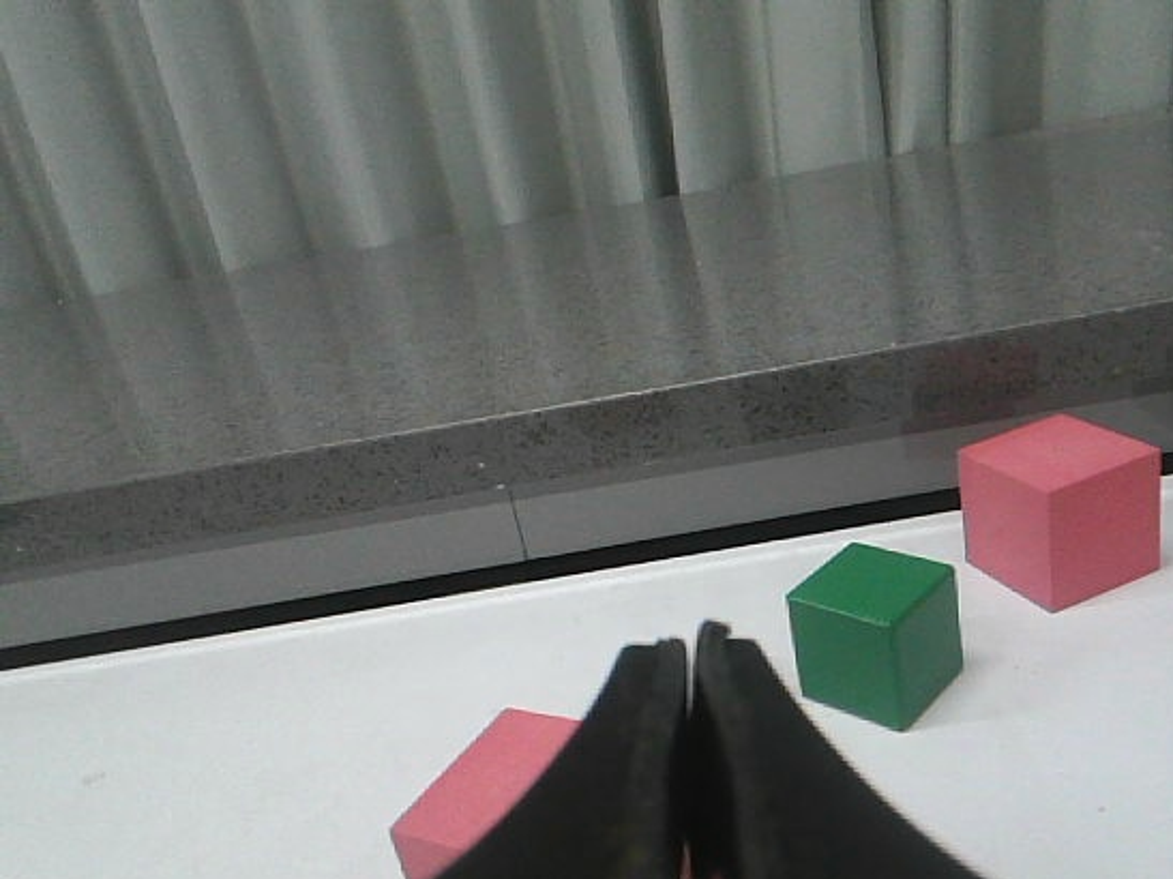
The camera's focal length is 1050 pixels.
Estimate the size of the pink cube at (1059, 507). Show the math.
Physical size ~ 9.1 cm
Endpoints: (1059, 414), (1059, 607)
Apparent size = 607 - 414 = 193 px
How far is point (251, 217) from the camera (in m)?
1.03
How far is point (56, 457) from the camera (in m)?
0.57
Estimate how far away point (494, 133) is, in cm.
103.6
